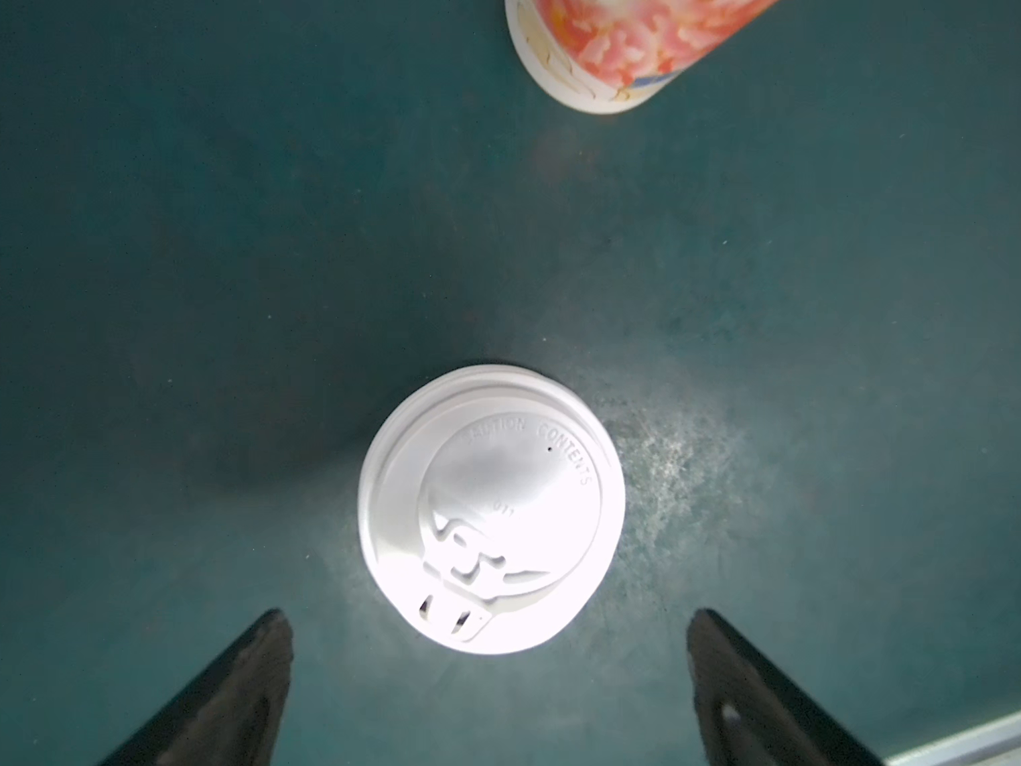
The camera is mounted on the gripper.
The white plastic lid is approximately 86mm in width.
